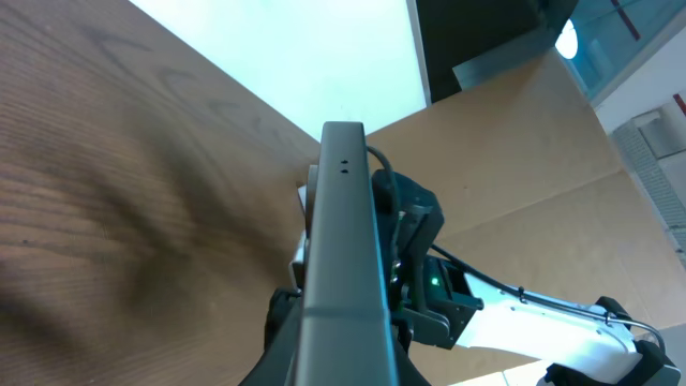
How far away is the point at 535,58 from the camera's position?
1.043m

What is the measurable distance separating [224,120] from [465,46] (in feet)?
2.503

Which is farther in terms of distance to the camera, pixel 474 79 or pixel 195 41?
pixel 474 79

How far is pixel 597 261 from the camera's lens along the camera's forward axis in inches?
36.30

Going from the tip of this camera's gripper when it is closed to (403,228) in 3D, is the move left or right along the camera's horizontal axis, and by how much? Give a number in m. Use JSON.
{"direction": "right", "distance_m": 0.047}

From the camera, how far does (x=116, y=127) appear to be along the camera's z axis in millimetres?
351

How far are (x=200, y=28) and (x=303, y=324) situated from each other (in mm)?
594

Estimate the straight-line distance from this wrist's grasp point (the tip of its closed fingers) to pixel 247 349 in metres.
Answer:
0.371

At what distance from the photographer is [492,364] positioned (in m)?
0.928

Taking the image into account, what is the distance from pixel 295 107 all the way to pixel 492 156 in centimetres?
59.8

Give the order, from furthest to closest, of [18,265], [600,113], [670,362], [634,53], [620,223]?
[600,113], [634,53], [620,223], [670,362], [18,265]

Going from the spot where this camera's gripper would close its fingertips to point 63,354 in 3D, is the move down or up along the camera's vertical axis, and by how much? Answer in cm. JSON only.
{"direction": "down", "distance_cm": 7.5}

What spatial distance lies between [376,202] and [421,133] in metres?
0.888

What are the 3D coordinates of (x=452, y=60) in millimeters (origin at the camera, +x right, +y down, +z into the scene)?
(324, -401, 1049)

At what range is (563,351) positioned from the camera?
0.331 meters

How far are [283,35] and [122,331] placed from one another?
533mm

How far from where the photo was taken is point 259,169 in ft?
2.090

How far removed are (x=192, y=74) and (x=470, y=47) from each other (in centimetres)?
81.3

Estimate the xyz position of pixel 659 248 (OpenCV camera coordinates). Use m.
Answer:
(0.806, 0.141, 0.885)

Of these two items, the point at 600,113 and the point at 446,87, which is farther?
the point at 600,113

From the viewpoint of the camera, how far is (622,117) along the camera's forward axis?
8.317 ft

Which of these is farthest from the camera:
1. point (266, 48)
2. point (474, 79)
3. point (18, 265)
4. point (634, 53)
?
point (634, 53)

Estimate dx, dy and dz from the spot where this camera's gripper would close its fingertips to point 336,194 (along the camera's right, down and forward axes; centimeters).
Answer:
(-0.2, -3.3, 0.4)

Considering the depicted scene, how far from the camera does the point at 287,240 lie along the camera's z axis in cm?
63.2

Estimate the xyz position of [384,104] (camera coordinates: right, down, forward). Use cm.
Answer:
(11.3, -26.1, 102.5)

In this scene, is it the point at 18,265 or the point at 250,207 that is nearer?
the point at 18,265

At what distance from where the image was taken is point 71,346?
23.9 cm
